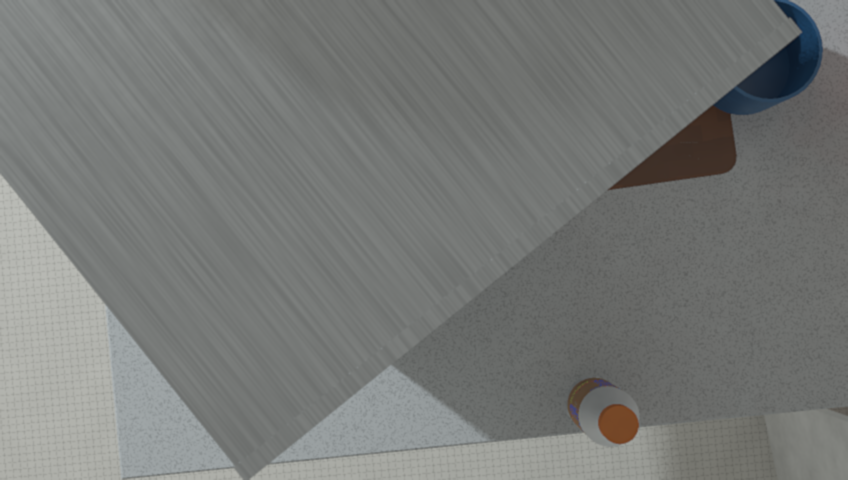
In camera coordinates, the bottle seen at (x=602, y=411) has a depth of 87.4cm.
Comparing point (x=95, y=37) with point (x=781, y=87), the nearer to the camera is point (x=95, y=37).
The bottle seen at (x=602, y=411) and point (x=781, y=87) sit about 35.7cm from each other.
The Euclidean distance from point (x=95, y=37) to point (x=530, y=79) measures 14.0cm.
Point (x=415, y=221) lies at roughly 35.2cm from the camera.
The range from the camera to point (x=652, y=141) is 35.2cm.
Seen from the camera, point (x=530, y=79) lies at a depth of 35.3cm.
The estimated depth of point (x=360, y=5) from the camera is 35.3cm.
